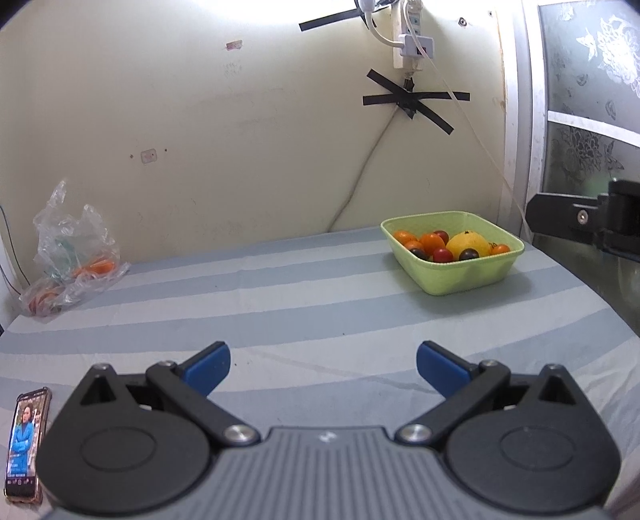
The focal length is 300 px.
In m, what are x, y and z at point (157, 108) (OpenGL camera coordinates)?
(-0.314, 0.307, -0.420)

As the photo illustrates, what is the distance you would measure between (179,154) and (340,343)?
44.5cm

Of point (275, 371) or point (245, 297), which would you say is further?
point (245, 297)

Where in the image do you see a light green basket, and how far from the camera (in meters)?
[468, 278], 0.336 meters

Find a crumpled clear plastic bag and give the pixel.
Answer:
(72, 260)

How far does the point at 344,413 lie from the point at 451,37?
0.67m

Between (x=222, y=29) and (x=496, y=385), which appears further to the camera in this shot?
(x=222, y=29)

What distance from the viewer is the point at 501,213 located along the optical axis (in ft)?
2.05

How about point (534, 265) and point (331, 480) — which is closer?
point (331, 480)

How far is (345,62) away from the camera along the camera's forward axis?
43.6 cm

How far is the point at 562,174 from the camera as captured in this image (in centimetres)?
44.9

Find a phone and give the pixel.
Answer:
(24, 444)

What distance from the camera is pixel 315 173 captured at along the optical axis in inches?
21.11

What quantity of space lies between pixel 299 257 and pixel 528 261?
379 mm

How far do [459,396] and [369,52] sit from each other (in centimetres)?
56.8

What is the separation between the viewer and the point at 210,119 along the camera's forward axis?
1.485ft

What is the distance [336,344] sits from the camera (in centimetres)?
30.2

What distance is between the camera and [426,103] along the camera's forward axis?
491 mm

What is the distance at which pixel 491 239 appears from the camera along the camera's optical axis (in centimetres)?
40.7

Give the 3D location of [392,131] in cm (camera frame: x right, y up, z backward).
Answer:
(12.4, 27.3, -51.3)

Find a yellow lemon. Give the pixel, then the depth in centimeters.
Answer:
(468,242), 35.2 centimeters
